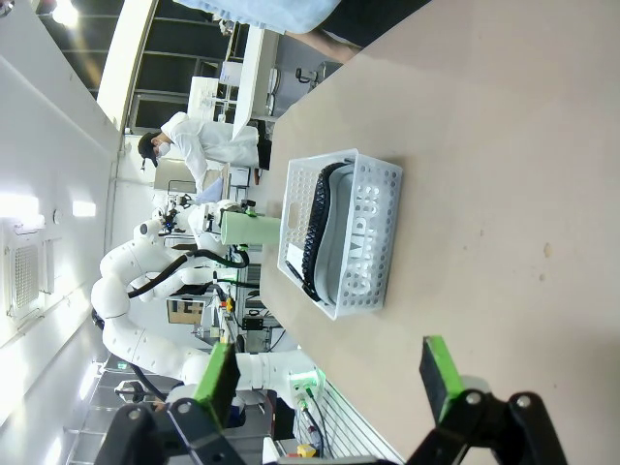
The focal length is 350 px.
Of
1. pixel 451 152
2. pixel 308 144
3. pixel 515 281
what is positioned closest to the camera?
pixel 515 281

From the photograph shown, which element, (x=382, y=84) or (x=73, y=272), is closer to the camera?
(x=382, y=84)

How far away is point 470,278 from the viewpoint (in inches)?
12.56

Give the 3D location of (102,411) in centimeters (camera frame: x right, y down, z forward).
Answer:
(-242.8, 198.9, 325.0)

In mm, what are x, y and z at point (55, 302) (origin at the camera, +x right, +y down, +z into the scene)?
(-2576, 627, 2859)

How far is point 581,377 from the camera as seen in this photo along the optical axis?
0.19 m

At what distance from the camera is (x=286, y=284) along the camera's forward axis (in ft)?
2.90

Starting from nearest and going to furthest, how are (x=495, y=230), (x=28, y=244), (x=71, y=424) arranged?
(x=495, y=230) < (x=28, y=244) < (x=71, y=424)

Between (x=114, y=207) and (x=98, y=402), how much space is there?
9.143 feet

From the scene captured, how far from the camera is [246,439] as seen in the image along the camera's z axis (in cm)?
286.4

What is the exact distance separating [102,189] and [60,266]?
1.62m

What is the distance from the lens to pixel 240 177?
160.94 inches

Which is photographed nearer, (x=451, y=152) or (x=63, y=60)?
(x=451, y=152)

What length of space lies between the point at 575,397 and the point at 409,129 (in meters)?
0.36

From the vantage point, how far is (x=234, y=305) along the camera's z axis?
2294mm

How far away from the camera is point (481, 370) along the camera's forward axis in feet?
0.95

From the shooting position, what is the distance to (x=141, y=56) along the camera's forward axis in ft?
15.23

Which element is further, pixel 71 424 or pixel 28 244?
pixel 71 424

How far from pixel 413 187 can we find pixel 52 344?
3.57 m

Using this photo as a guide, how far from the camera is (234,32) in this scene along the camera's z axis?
182.07 inches

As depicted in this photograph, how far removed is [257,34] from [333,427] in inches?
81.22

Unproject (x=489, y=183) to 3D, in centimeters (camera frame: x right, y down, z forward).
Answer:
(17.0, -5.4, 30.0)

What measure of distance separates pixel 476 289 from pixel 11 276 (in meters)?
2.97
